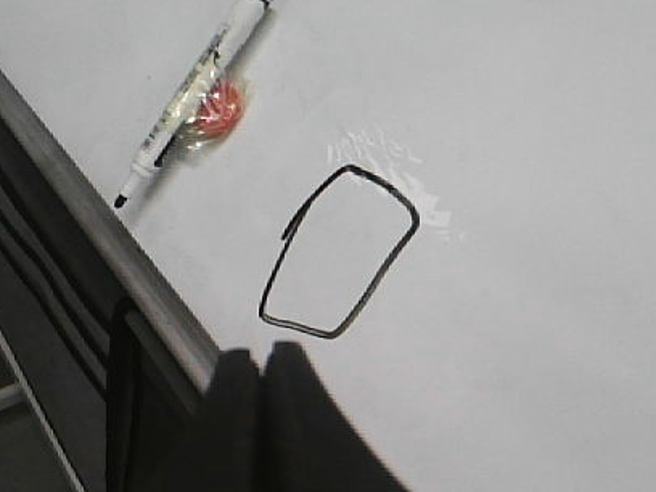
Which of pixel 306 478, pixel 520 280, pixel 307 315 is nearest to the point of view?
pixel 306 478

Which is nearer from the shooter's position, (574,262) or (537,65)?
(574,262)

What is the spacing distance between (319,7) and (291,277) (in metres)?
0.133

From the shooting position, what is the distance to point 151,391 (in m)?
0.524

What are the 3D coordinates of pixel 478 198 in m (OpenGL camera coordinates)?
(0.059, 0.019, -0.313)

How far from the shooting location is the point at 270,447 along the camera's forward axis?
0.092m

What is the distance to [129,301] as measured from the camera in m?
0.455

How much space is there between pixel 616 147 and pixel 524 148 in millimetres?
33

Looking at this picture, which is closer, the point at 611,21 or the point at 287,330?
the point at 611,21

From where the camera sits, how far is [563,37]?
309mm

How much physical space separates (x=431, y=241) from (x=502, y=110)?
59 mm

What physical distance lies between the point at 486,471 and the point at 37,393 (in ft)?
2.041

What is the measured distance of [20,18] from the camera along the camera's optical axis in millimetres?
516

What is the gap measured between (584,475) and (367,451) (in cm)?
21.2

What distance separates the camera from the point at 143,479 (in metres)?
0.626

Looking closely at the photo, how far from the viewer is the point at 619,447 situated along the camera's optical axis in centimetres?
27.1

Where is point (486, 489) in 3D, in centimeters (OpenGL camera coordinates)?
(5.5, -8.5, -29.0)

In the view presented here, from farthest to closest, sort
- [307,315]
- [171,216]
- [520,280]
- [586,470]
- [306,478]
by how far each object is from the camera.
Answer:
[171,216]
[307,315]
[520,280]
[586,470]
[306,478]

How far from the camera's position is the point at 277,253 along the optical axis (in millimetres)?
359

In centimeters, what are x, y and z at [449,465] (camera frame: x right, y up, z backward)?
(4.4, -7.9, -29.9)

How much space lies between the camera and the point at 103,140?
441 mm

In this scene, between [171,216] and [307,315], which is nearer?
[307,315]

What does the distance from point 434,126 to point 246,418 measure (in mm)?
254
